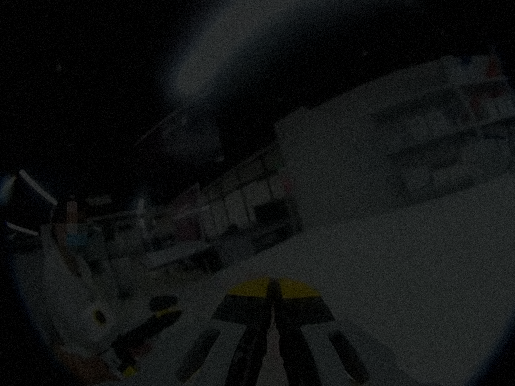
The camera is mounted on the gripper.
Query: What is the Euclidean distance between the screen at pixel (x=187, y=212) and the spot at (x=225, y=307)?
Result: 0.71 meters.
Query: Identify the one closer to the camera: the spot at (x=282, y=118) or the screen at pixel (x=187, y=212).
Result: The screen at pixel (x=187, y=212).
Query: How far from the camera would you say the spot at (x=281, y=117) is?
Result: 3.01 meters.
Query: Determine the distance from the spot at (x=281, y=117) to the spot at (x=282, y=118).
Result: 0.05 meters.
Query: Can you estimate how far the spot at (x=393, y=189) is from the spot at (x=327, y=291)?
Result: 2.44 meters.
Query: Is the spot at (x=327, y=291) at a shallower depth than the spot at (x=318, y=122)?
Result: Yes.
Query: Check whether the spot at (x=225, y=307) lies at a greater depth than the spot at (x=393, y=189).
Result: No.
